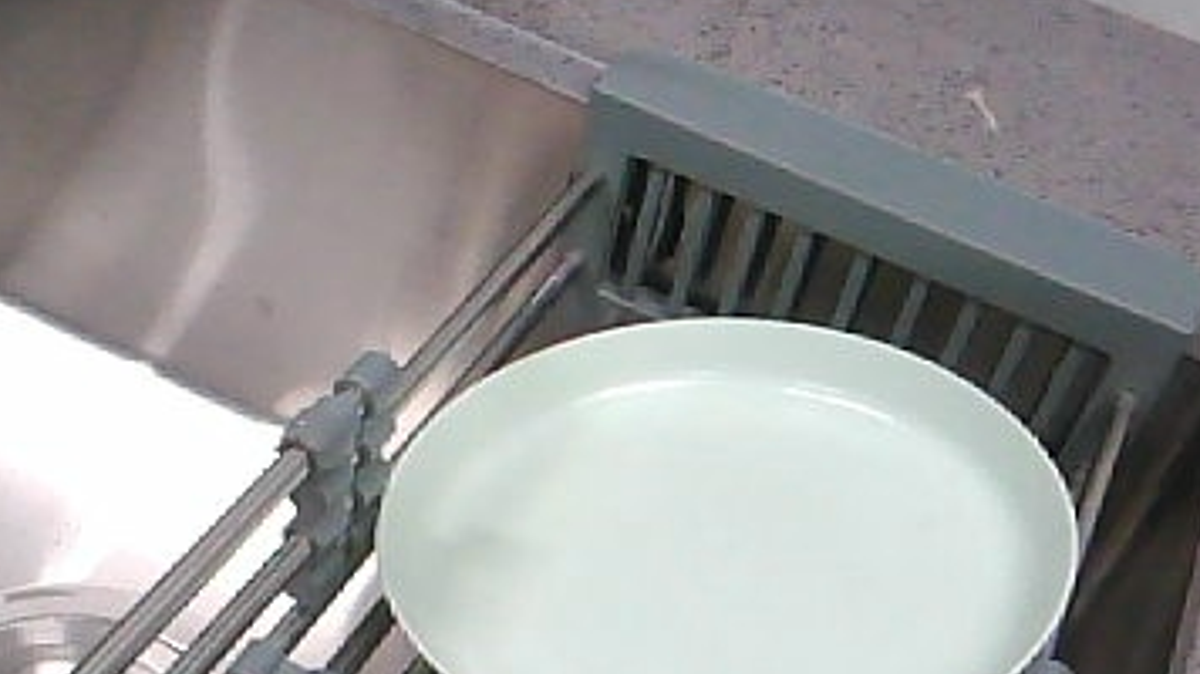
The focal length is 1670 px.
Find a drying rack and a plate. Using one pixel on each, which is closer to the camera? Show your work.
Drying rack: at (729, 200), depth ≈ 51.1 cm
Plate: at (723, 554), depth ≈ 45.5 cm
Compare the depths: 45.5 < 51.1
Closer: plate
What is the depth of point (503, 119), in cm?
54.0
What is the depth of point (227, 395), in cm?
66.0
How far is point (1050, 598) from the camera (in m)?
0.41
